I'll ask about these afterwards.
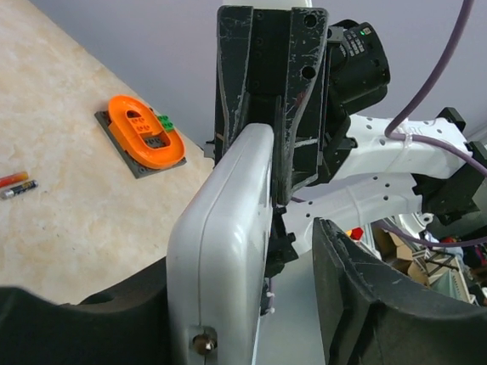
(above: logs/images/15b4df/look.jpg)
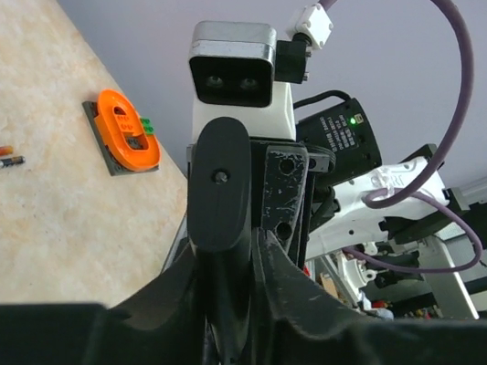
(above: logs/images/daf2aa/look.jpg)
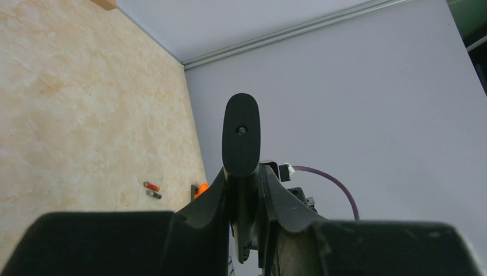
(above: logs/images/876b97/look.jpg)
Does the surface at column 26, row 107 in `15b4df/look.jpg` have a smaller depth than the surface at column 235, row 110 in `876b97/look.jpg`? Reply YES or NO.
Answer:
NO
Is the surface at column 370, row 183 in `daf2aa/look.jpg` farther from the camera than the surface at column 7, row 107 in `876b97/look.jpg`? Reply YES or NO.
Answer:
YES
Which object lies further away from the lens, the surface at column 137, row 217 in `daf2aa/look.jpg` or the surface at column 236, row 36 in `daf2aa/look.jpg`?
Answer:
the surface at column 137, row 217 in `daf2aa/look.jpg`
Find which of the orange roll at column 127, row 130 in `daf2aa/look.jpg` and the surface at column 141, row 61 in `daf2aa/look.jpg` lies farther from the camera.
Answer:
the surface at column 141, row 61 in `daf2aa/look.jpg`
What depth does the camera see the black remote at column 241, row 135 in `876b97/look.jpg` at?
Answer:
0.095 meters
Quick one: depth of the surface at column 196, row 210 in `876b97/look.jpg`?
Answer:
0.083 meters
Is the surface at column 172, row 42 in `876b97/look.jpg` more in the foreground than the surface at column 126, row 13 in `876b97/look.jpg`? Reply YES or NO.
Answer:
NO
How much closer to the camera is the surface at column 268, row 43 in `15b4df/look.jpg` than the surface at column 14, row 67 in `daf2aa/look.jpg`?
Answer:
0.312 meters
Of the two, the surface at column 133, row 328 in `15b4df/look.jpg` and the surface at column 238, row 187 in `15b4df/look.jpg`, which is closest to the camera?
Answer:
the surface at column 133, row 328 in `15b4df/look.jpg`
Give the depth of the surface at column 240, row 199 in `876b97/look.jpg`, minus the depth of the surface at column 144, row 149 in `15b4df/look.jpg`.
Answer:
-0.513 meters
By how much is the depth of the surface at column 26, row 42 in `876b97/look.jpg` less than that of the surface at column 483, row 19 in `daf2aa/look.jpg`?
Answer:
0.344 meters
